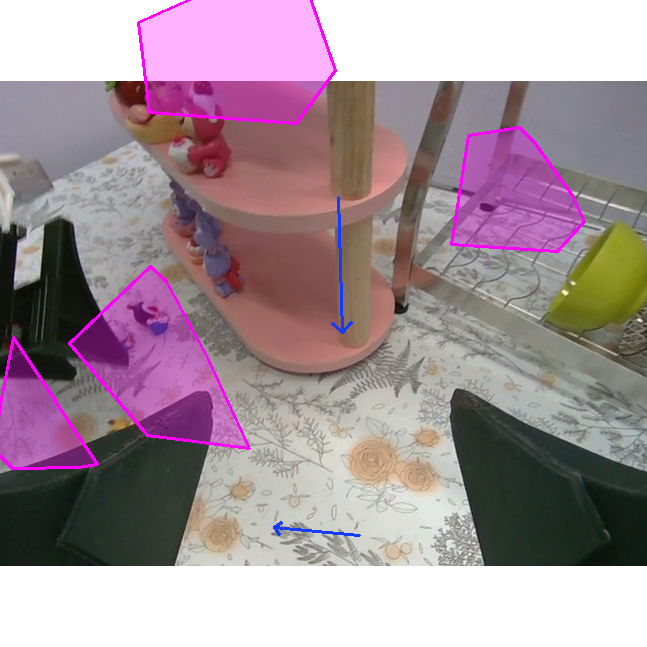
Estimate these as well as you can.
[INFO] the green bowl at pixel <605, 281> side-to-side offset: right 23.5 centimetres
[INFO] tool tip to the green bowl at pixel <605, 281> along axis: 19.7 centimetres
